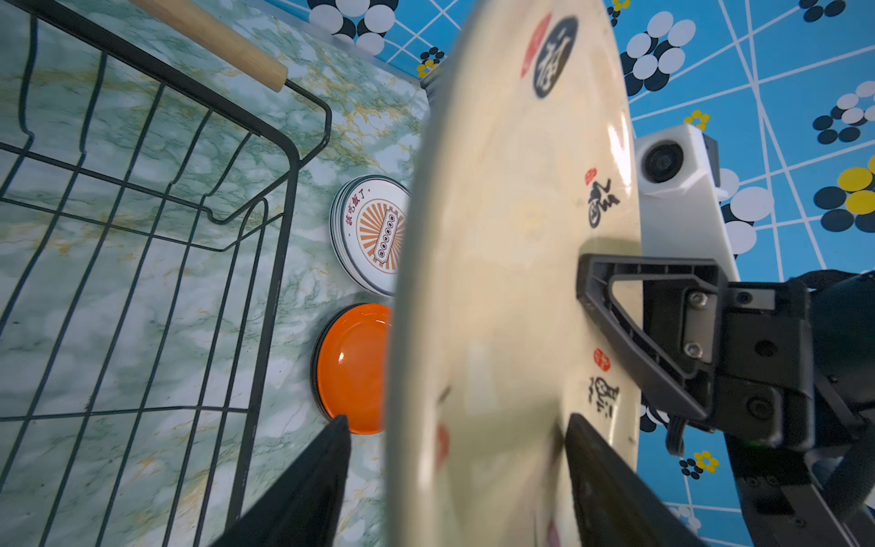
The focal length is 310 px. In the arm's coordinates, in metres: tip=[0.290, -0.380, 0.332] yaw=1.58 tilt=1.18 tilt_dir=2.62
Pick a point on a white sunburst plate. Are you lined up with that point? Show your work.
White sunburst plate: at (369, 209)
Where the gripper would land, going straight down: (240, 424)
Offset right in the picture ≈ 0.137 m
Offset up in the picture ≈ 0.262 m
Picture right, in the arm's axes = (cos(yaw), sin(yaw)) = (cos(1.58), sin(1.58)) = (-0.009, 1.000)
Picture up, in the arm's axes = (-sin(yaw), cos(yaw)) = (-1.000, -0.009)
Move = offset right * picture right + offset up * picture up = 0.137 * (-0.009, 1.000) + 0.262 * (-1.000, -0.009) = (-0.263, 0.135) m
Target = tip + move = (0.290, -0.380) + (-0.263, 0.135) = (0.027, -0.245) m
Length of the move = sqrt((-0.263)^2 + 0.135^2) = 0.296 m
Lined up (within 0.02 m)? 0.296 >= 0.02, so no
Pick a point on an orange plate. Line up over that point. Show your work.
Orange plate: at (351, 363)
Where the gripper would land, going straight down: (240, 424)
Offset right in the picture ≈ 0.153 m
Offset up in the picture ≈ 0.060 m
Picture right, in the arm's axes = (cos(yaw), sin(yaw)) = (cos(1.58), sin(1.58)) = (-0.009, 1.000)
Picture up, in the arm's axes = (-sin(yaw), cos(yaw)) = (-1.000, -0.009)
Move = offset right * picture right + offset up * picture up = 0.153 * (-0.009, 1.000) + 0.060 * (-1.000, -0.009) = (-0.061, 0.152) m
Target = tip + move = (0.290, -0.380) + (-0.061, 0.152) = (0.229, -0.228) m
Length of the move = sqrt((-0.061)^2 + 0.152^2) = 0.164 m
Lined up before moving (within 0.02 m)? 0.164 >= 0.02, so no
